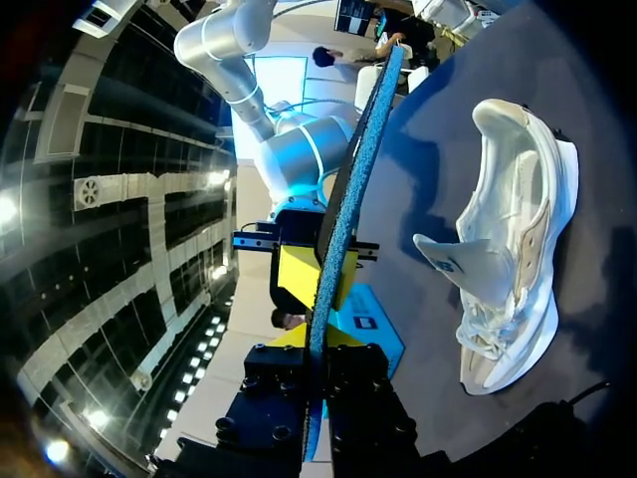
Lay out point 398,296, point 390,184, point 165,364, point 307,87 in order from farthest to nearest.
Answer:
point 165,364 → point 307,87 → point 390,184 → point 398,296

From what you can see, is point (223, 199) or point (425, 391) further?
point (223, 199)

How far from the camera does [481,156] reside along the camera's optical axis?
0.225 metres

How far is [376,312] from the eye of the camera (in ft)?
1.802

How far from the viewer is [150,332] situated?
3.428 m

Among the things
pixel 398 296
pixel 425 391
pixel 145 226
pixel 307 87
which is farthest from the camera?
pixel 145 226

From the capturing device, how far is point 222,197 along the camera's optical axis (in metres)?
6.108

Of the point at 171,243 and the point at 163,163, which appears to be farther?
the point at 171,243

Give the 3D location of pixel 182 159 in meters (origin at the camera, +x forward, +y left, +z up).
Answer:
(4.135, 3.320, 2.076)

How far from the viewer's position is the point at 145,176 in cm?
314.5

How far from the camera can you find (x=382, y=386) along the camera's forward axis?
6.1 centimetres

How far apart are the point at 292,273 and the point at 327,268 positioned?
0.151ft

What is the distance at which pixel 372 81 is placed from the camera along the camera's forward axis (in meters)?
1.167

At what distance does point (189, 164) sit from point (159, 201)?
133.6 centimetres

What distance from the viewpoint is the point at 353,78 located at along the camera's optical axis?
1.441 m

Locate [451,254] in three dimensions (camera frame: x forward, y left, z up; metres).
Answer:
(0.099, -0.074, -0.006)

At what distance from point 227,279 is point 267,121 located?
22.421ft

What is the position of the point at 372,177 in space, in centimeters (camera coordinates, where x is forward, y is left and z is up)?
(82.4, -23.2, 27.4)

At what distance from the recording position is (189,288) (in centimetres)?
507.0

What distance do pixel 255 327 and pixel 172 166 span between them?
4.133 m

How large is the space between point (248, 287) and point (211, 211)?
13.160 ft

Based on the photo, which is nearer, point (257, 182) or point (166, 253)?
point (257, 182)

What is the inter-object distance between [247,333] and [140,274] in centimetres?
304.0
